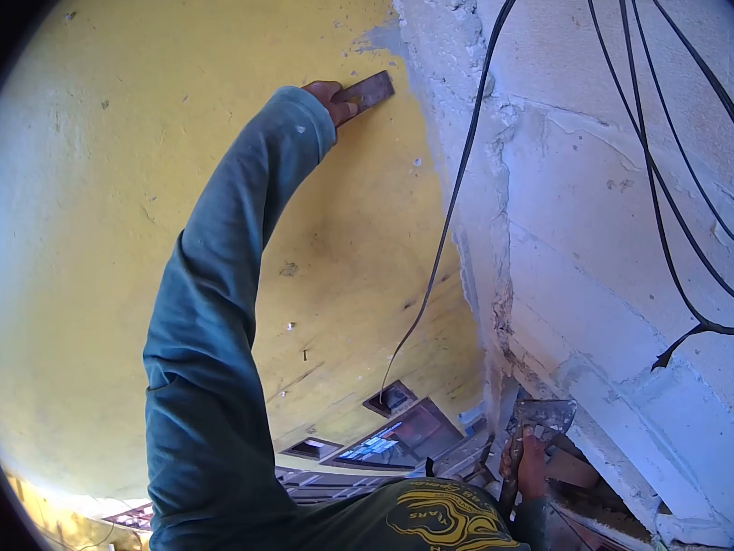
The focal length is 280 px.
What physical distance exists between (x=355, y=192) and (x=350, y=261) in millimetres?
119

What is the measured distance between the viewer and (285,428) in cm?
67.7

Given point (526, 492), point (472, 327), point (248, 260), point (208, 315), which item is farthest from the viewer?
point (472, 327)

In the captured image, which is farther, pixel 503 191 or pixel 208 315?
pixel 503 191

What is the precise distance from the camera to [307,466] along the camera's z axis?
0.942 metres

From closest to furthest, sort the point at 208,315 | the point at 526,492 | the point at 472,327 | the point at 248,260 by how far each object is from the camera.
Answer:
the point at 208,315 < the point at 248,260 < the point at 526,492 < the point at 472,327

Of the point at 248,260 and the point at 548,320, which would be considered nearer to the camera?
the point at 248,260

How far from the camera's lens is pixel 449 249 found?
0.547 meters

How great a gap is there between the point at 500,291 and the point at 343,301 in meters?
0.319

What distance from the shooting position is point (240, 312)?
9.42 inches

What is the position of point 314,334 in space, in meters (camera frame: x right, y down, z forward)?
(-0.103, 0.112, 0.531)

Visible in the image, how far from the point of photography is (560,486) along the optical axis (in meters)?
1.464

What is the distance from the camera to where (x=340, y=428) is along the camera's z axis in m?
0.820

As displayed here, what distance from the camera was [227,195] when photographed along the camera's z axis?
207mm

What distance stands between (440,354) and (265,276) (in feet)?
1.892

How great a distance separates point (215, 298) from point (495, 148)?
0.338 meters

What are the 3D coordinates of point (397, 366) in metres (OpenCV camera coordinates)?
(0.079, 0.243, 0.724)

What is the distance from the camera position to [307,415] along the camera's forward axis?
2.254ft

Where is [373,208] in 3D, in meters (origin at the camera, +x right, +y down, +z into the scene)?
(0.009, -0.104, 0.434)

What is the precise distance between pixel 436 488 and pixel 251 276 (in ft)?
1.321

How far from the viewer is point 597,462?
44.1 cm

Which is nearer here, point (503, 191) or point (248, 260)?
point (248, 260)

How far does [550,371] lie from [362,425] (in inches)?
24.98
